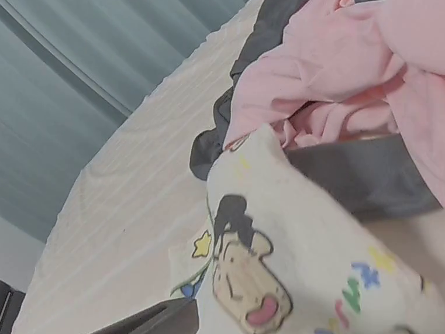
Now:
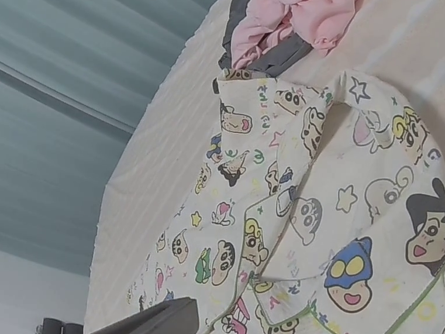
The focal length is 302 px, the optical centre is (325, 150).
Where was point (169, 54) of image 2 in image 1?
[188, 43]
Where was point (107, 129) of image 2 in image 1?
[100, 104]
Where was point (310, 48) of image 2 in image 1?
[433, 212]
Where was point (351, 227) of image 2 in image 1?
out of view
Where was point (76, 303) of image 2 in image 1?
[28, 272]
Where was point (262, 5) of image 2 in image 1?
[325, 34]
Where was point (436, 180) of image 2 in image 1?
out of view
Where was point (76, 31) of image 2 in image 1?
out of view
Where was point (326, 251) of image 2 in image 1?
out of view
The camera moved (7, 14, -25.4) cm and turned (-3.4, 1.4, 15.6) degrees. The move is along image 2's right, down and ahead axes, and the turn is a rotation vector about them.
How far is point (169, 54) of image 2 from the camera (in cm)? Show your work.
Same point in image 1: (188, 43)
Lens distortion: too large to triangulate
Estimated depth ≈ 146.0 cm
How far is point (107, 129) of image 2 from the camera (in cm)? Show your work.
Same point in image 1: (100, 104)
Lens distortion: too large to triangulate
Estimated depth ≈ 151.8 cm
